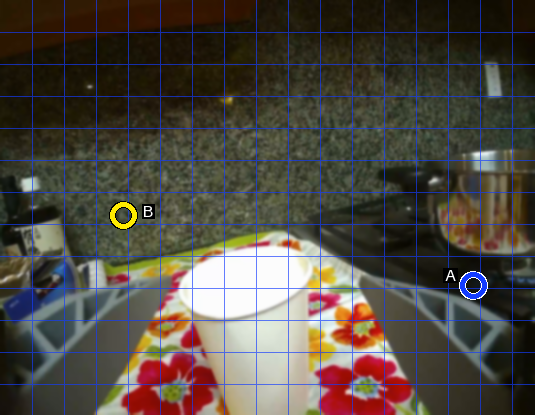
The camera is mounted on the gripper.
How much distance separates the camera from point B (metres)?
0.569
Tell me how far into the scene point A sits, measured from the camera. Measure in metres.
0.272
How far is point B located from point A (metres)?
0.583
